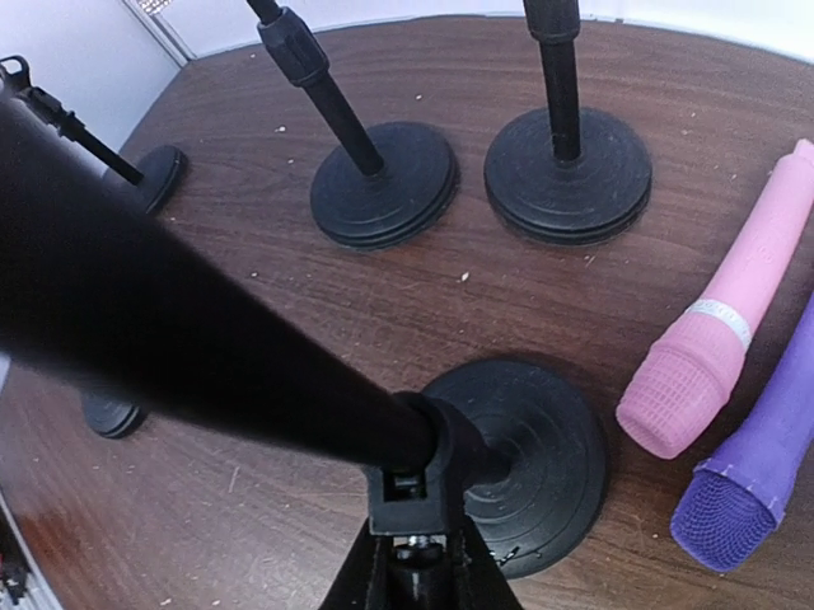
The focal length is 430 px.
(1) To shift the view from the purple microphone located at (733, 502) toward the black stand pole located at (569, 174), should the camera pan right or left?
Solution: Left.
(2) Cutting a taut straight cable from the camera to each object, which object, the black stand pole located at (569, 174) or the pink microphone located at (684, 380), gets the shorter cable?
Solution: The pink microphone.
(3) Treated as a south-up map, would the purple microphone located at (733, 502) lie to the north of the pink microphone located at (684, 380)?
Solution: Yes.
(4) In a Ken Burns effect going from the black stand pole located at (569, 174) to the purple microphone located at (733, 502), does the view drift right or left?
Solution: Right.
(5) To open up the sideways distance to the pink microphone located at (684, 380), should the arm shift left or right as seen by the wrist camera?
Solution: Left.
(6) Under the convention that brightness falls off with distance from the lens in a depth image, which object shows up more dimly, the pink microphone located at (684, 380) or the black stand pole located at (569, 174)?
Solution: The black stand pole.
